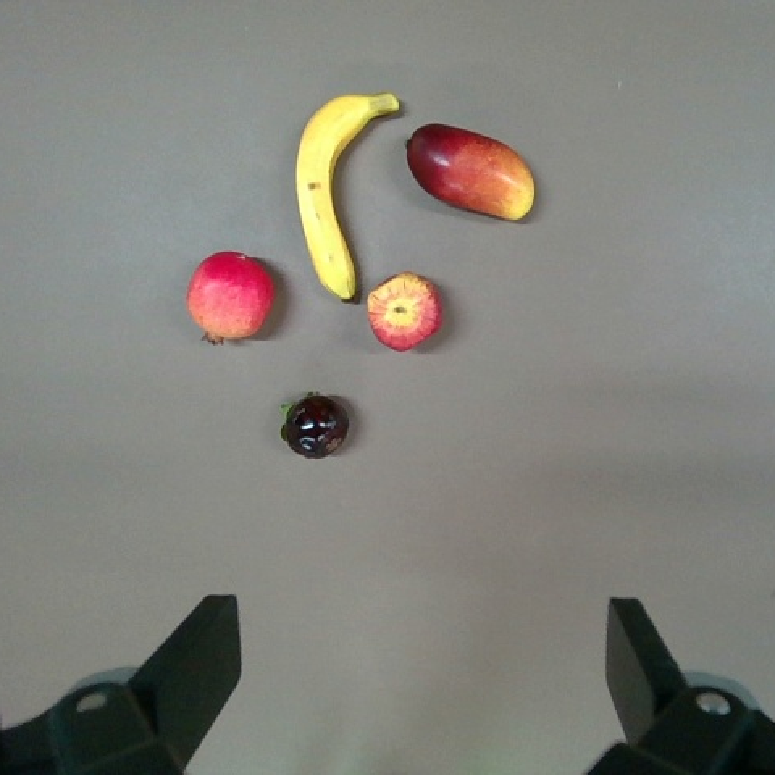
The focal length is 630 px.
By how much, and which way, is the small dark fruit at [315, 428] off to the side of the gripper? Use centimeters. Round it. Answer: left: 13 centimeters
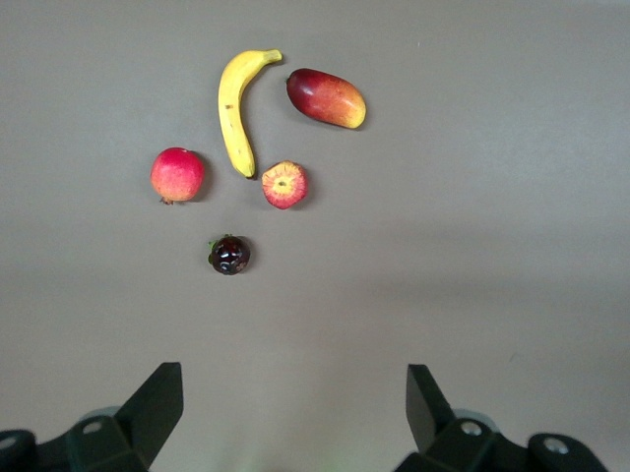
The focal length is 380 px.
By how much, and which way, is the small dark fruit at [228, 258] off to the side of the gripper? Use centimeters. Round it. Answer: left: 13 centimeters
